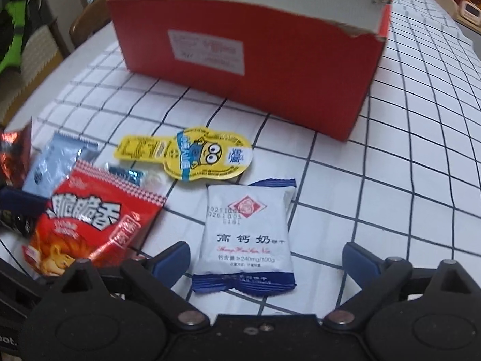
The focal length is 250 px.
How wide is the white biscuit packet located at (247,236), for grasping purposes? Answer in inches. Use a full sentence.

The width across the white biscuit packet located at (247,236) works out to 2.1 in.

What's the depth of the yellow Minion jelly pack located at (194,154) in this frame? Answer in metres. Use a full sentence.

Relative to the camera, the yellow Minion jelly pack located at (194,154) sits at a depth of 0.194 m.

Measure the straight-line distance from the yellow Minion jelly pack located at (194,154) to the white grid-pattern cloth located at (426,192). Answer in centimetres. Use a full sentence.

The yellow Minion jelly pack located at (194,154) and the white grid-pattern cloth located at (426,192) are 20.0 cm apart.

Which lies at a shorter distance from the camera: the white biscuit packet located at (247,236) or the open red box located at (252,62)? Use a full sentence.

Of the open red box located at (252,62) and the white biscuit packet located at (247,236), the one nearer the lens is the white biscuit packet.

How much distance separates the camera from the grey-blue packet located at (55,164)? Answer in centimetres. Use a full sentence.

The estimated depth of the grey-blue packet located at (55,164) from the camera is 17.0 cm.

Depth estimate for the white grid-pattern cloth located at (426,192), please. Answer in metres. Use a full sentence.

In this image, the depth of the white grid-pattern cloth located at (426,192) is roughly 0.193 m.

